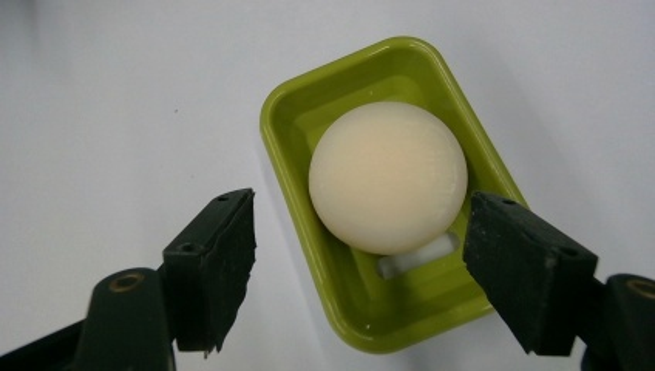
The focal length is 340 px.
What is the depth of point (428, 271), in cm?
15.7
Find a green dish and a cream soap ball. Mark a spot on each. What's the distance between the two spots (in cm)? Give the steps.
Green dish: at (385, 313), depth ≈ 14.7 cm
Cream soap ball: at (388, 167), depth ≈ 13.5 cm
Offset across the image ≈ 6.3 cm
Depth offset = 14.7 − 13.5 = 1.2 cm
Distance = √(offset across the image² + depth offset²) = √(6.3² + 1.2²) = 6.4 cm
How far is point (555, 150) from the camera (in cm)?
17.6
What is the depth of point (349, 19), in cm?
21.2
